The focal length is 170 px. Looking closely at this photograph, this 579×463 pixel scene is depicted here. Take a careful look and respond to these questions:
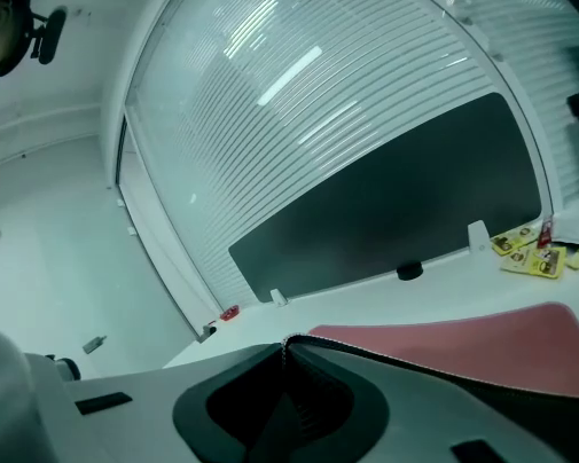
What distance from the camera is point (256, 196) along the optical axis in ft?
1.675

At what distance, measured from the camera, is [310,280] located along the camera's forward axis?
45.7cm

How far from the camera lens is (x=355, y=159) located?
35.0 cm

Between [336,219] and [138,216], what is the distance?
2014 mm

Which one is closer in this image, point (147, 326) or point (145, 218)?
point (147, 326)

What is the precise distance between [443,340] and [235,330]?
0.565 meters

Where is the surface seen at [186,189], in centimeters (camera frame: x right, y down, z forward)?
(-44.4, -19.0, 69.1)

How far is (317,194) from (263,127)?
0.245 metres

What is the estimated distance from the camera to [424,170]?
10.18 inches

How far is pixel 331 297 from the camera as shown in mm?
409

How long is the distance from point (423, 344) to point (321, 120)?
45.1 cm

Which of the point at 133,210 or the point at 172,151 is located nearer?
the point at 172,151

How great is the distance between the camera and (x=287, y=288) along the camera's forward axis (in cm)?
50.9

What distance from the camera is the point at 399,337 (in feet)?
0.626

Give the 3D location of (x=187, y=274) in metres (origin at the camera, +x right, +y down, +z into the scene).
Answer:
(-0.960, 0.384, 1.459)

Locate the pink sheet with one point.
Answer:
[464, 339]

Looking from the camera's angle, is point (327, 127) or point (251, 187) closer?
point (327, 127)

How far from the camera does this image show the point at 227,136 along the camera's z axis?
0.505 meters
